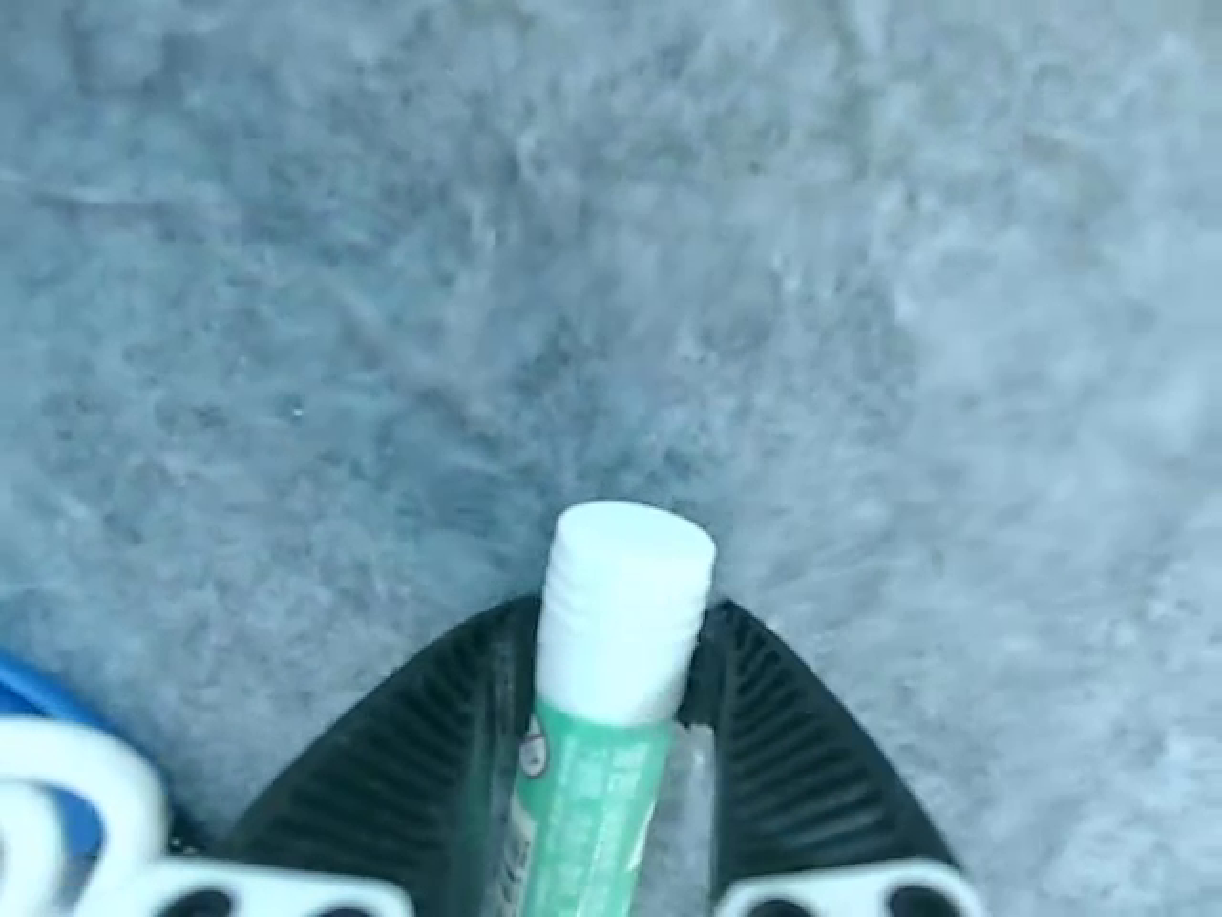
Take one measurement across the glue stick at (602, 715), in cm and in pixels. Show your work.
Actual size ≈ 1.9 cm
Opposite edges: (534, 704), (672, 727)
Apparent size = √((672 − 534)² + (727 − 704)²) = 140 px
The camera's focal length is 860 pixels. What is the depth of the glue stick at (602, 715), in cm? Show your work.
Distance = focal length × actual size ÷ apparent size = 860 × 1.9 ÷ 140 = 11.7 cm
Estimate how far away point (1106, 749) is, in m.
0.140
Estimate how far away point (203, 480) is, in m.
0.133
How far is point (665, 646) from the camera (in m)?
0.111
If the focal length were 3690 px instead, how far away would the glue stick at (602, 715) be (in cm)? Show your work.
Distance = focal length × actual size ÷ apparent size = 3690 × 1.9 ÷ 140 = 50.1 cm
